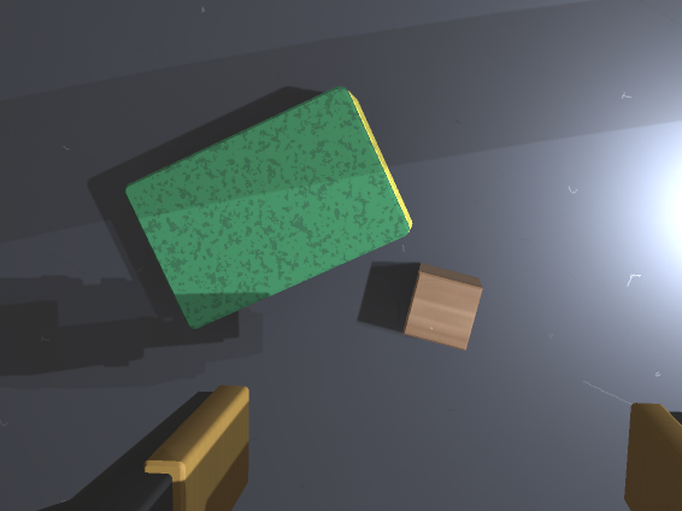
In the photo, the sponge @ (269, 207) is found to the left of the gripper.
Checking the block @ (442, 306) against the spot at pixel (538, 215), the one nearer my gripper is the block @ (442, 306).
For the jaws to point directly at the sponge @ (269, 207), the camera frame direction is up.
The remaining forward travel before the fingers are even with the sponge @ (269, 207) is 102mm.
